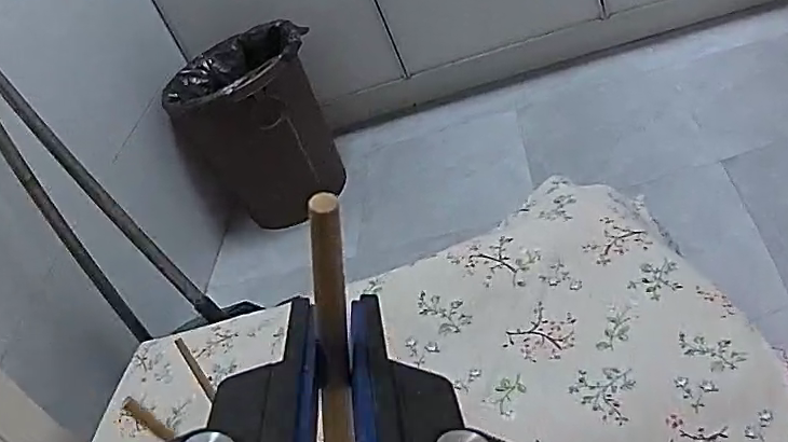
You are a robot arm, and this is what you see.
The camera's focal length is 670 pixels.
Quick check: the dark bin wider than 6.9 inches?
yes
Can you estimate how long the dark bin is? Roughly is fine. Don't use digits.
fourteen inches
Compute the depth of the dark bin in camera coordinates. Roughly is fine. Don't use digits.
forty-one inches
